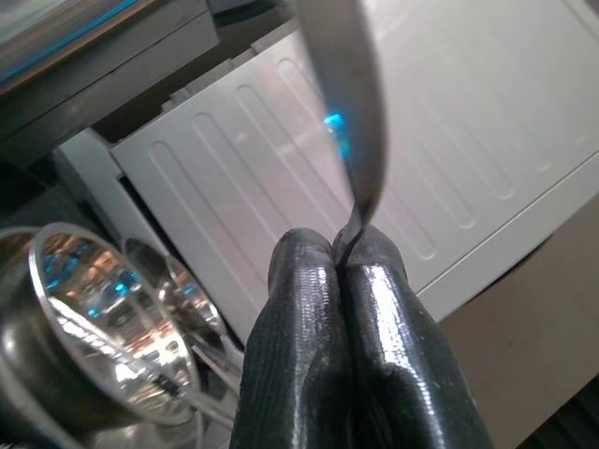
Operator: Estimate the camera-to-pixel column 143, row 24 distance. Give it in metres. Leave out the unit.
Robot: 0.305
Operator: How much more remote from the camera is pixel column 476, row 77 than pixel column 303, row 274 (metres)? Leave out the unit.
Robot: 0.549
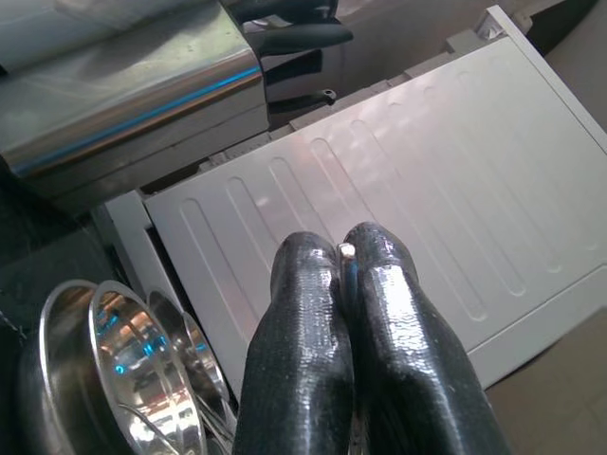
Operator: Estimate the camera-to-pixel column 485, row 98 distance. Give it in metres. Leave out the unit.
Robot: 0.718
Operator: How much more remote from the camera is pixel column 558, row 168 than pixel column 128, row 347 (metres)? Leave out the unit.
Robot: 0.411
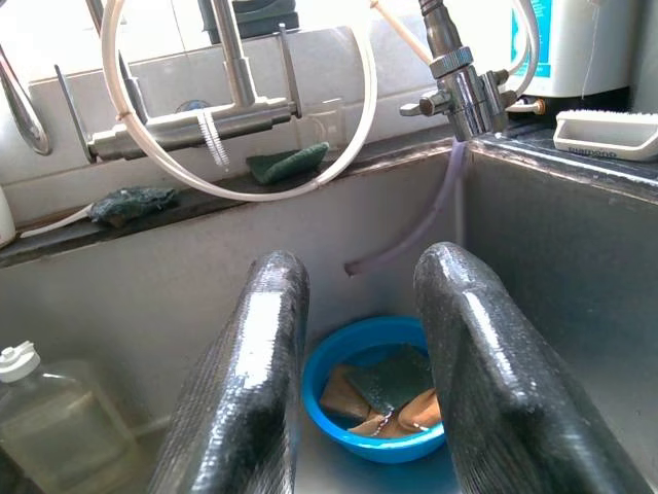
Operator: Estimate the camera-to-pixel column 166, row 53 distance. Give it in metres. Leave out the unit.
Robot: 0.377
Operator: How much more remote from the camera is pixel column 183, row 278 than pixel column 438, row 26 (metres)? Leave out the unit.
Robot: 0.156
